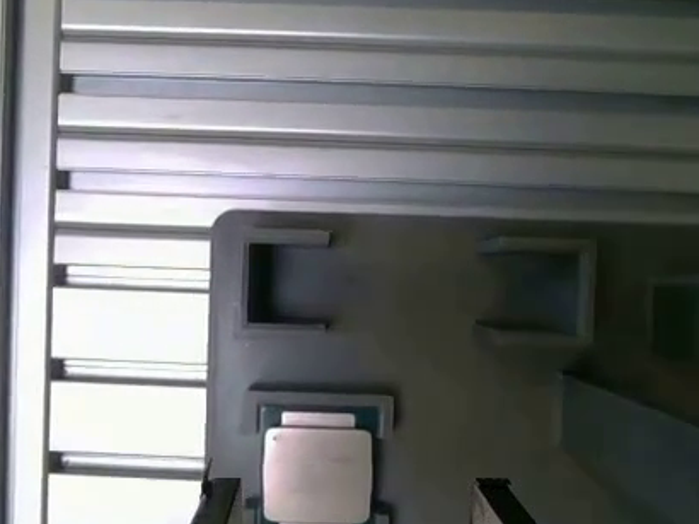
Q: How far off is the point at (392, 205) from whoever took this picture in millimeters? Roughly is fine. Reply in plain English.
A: Estimated at 281 mm.
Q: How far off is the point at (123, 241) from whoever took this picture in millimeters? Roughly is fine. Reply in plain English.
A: Estimated at 275 mm.
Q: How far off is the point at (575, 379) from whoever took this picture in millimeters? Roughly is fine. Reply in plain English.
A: Estimated at 264 mm.
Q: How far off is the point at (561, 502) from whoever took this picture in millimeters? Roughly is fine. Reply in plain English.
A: Estimated at 277 mm.
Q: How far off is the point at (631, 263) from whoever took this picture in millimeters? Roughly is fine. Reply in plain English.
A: Estimated at 278 mm.
